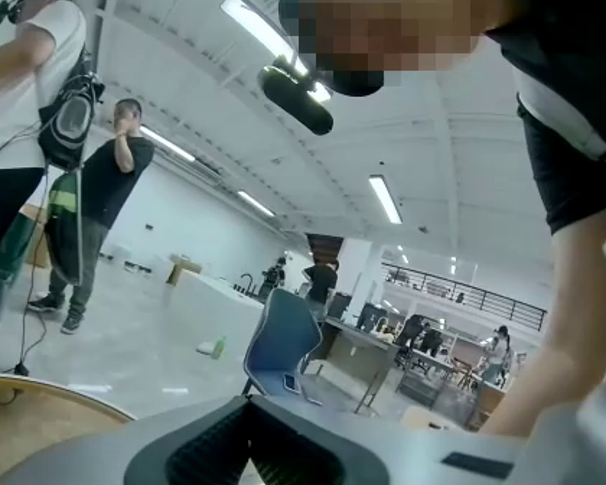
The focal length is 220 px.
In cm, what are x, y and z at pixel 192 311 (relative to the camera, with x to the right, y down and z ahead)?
(-123.1, 75.6, 214.9)

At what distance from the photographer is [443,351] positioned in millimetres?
4657

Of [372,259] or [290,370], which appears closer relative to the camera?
[290,370]

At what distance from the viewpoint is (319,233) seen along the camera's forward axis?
5.161 metres

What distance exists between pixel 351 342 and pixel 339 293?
2.628 m

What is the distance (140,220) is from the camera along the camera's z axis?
383.5 centimetres

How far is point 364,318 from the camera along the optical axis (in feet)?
14.749

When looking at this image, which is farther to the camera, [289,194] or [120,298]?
[289,194]

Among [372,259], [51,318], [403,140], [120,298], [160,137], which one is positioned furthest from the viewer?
[372,259]

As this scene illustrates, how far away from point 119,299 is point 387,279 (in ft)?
18.019

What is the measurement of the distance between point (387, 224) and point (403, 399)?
3.284 meters

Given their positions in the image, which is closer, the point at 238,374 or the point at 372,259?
the point at 238,374

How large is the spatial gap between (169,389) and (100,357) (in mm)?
487

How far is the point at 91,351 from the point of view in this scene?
0.792 metres

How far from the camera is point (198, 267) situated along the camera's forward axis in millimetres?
4430

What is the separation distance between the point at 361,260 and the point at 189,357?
164.38 inches

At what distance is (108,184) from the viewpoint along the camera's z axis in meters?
1.007

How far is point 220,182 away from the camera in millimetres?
4604

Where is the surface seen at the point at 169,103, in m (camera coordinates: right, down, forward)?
(-1.925, -2.335, 2.860)

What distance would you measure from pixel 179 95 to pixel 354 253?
14.569ft

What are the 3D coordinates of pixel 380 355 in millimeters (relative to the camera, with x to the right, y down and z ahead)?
(830, 1097, 2039)

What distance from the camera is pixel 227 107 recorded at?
9.278ft

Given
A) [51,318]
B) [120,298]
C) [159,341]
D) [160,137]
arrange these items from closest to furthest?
[51,318] < [159,341] < [120,298] < [160,137]
